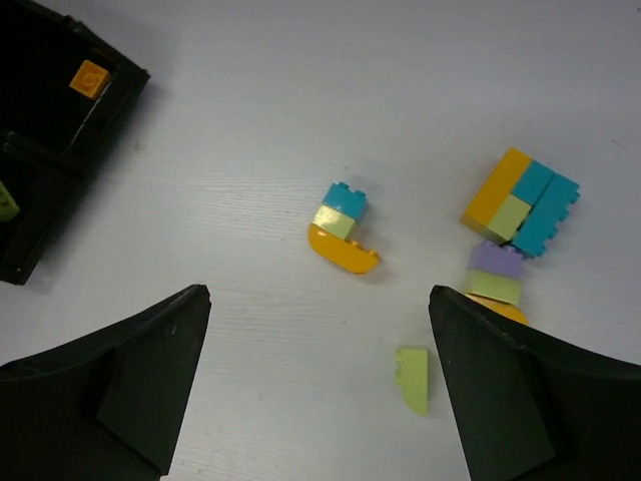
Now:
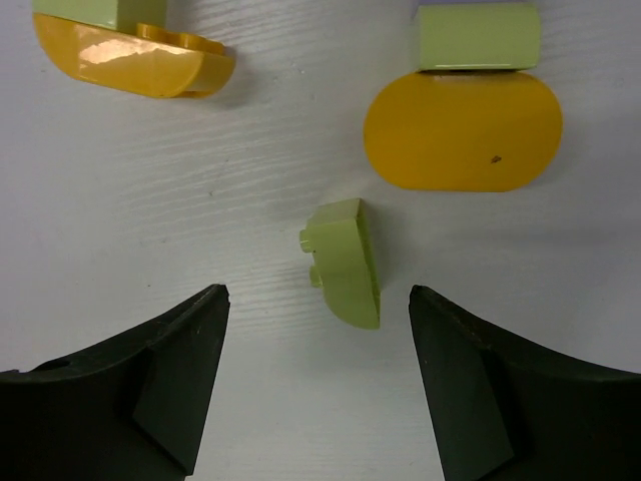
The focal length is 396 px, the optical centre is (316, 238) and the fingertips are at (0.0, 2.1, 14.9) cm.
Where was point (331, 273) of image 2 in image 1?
[408, 377]
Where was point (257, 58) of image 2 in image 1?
[391, 265]
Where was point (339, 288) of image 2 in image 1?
[410, 387]
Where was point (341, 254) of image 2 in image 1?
[416, 368]
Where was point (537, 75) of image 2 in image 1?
[519, 308]
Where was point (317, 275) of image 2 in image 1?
[399, 377]
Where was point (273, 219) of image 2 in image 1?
[376, 345]
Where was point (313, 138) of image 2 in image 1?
[409, 309]
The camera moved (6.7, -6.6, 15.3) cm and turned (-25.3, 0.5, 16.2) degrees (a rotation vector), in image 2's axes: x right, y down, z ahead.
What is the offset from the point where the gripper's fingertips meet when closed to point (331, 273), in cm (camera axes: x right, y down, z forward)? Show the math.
In image 1: (408, 377)
Lens distortion: small
Corrected for the turn = (408, 377) rotated by (25.3, -0.5, -16.2) degrees = (410, 170)
Shift in y = 170 - 273 = -103 px
Pixels from centre = 170 - 238 = -68 px
Depth = (focal length * move down - pixels from centre * move ahead) / shift = (396 * (-6.6) - (-68) * 15.3) / (-103) = (-2613.6 - (-1040.4)) / (-103) = -1573.2 / (-103) = 15.3 cm
Right of the camera = (x - centre x) * depth / focal length = (331 - 316) * 15.3 / 396 = 0.6 cm
Down from the camera = (y - centre y) * depth / focal length = (273 - 238) * 15.3 / 396 = 1.4 cm
From the fingertips = (right, down, depth) - fingertips = (0.6, 1.4, 15.3) - (0.0, 2.1, 14.9) = (0.6, -0.7, 0.4) cm
Is that point where the fingertips would close? maybe
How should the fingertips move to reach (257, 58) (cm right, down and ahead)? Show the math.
In image 1: (391, 265)
Lens distortion: small
Corrected for the turn = (391, 265) rotated by (25.3, -0.5, -16.2) degrees = (372, 61)
Shift in x = 372 - 257 = 115 px
Pixels from centre = 372 - 316 = 56 px
Depth = (focal length * move right - pixels from centre * move ahead) / shift = (396 * 6.7 - 56 * 15.3) / 115 = (2653.2 - 856.8) / 115 = 1796.4 / 115 = 15.6 cm
Right of the camera = (x - centre x) * depth / focal length = (257 - 316) * 15.6 / 396 = -2.3 cm
Down from the camera = (y - centre y) * depth / focal length = (58 - 238) * 15.6 / 396 = -7.1 cm
From the fingertips = (right, down, depth) - fingertips = (-2.3, -7.1, 15.6) - (0.0, 2.1, 14.9) = (-2.3, -9.2, 0.7) cm
Is that point where the fingertips would close? no
